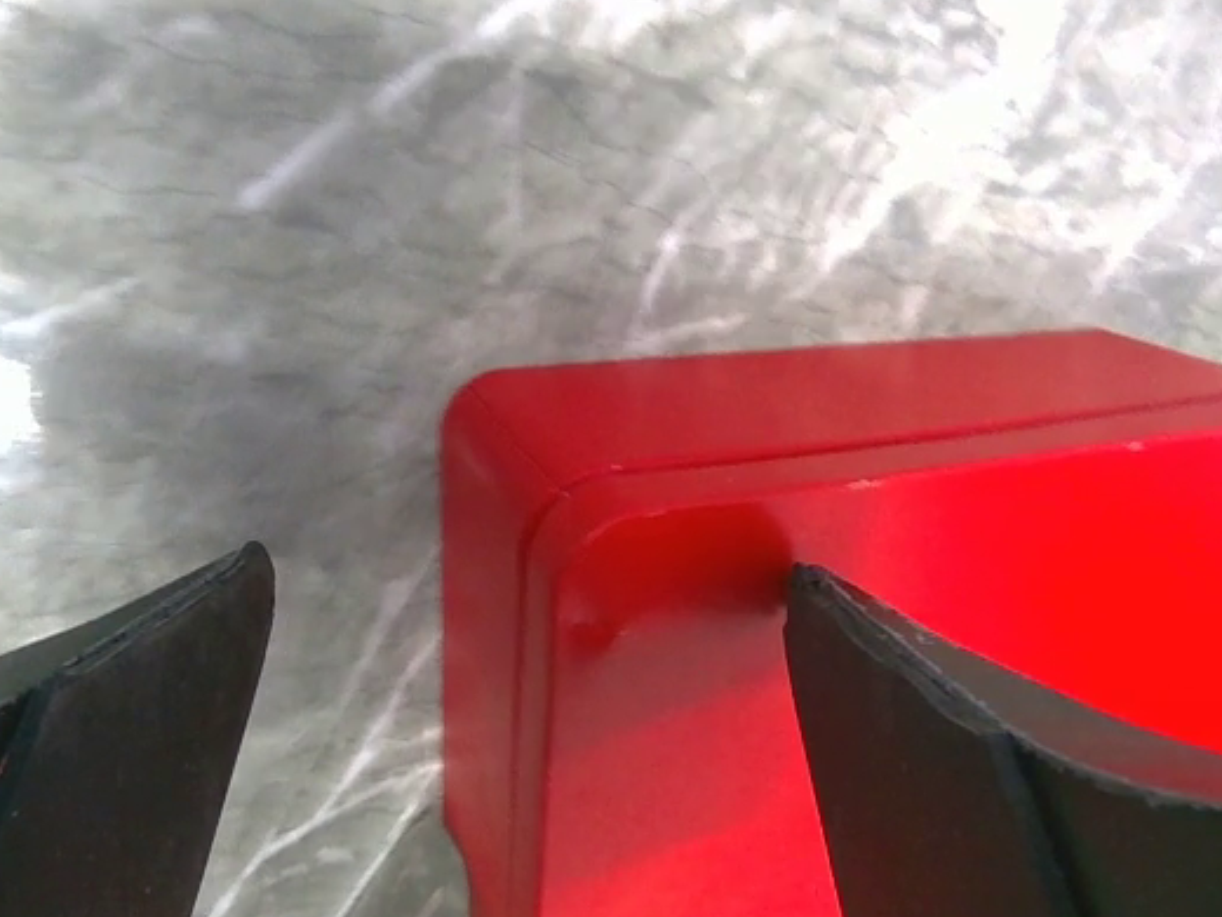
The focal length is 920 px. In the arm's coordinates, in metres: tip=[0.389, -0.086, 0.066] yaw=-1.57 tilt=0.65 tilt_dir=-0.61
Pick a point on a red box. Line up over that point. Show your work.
Red box: at (945, 509)
Where the gripper would land: (526, 578)
Gap right in the image ≈ 0.069 m
Gap up in the image ≈ 0.009 m
Image right, in the arm's axes = (cos(yaw), sin(yaw)) = (cos(-1.57), sin(-1.57)) = (0.001, -1.000)
Image up, in the arm's axes = (-sin(yaw), cos(yaw)) = (1.000, 0.001)
Move = gap right * image right + gap up * image up = 0.069 * (0.001, -1.000) + 0.009 * (1.000, 0.001) = (0.009, -0.069) m
Target = tip + move = (0.389, -0.086) + (0.009, -0.069) = (0.398, -0.155) m
Length of the move = sqrt(0.009^2 + (-0.069)^2) = 0.070 m
Already lined up (within 0.02 m)? 0.070 >= 0.02, so no
